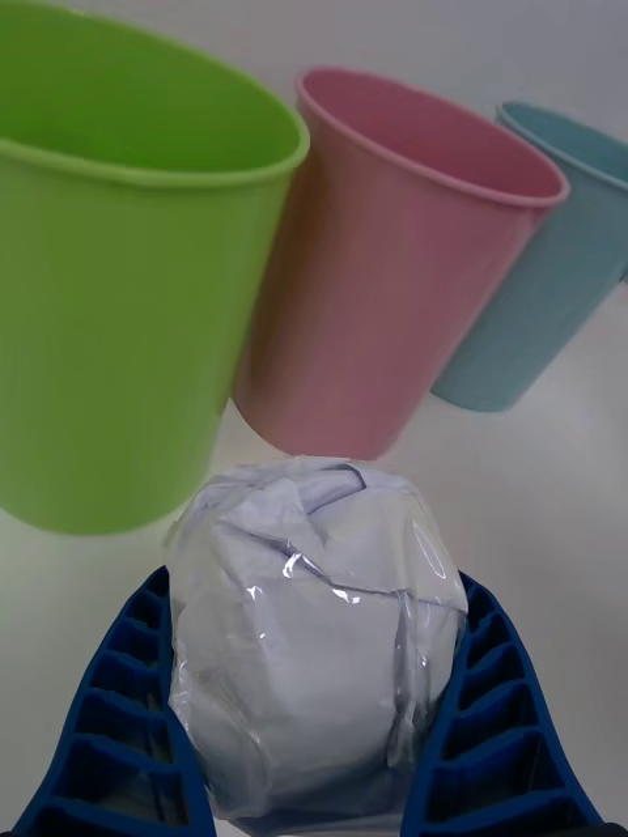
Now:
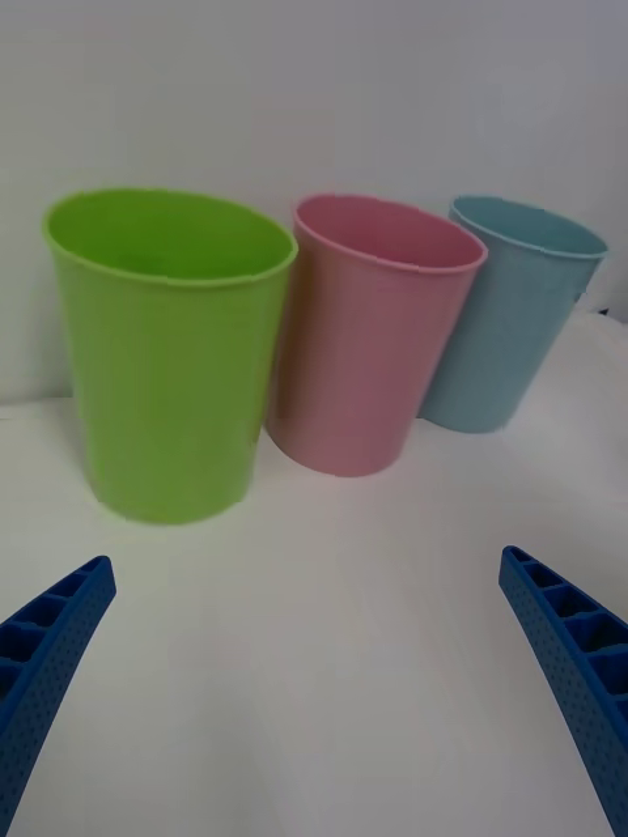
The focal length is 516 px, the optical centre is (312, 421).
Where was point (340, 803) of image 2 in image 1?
out of view
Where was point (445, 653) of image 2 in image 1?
hidden
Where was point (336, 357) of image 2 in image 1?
[343, 313]
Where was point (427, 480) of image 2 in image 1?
[430, 473]
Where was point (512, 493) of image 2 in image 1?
[527, 495]
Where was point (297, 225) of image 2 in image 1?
[306, 105]
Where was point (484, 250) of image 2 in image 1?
[564, 182]
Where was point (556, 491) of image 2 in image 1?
[576, 493]
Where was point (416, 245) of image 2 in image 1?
[456, 162]
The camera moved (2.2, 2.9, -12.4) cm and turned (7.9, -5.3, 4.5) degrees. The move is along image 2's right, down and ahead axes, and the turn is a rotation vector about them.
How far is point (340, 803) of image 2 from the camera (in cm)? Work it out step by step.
Match in image 1: out of view, so can't triangulate
Depth by eye ~ 28.5 cm
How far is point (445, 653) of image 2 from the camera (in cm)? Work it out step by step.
Match in image 1: hidden, so can't triangulate
Depth by eye ~ 37.0 cm
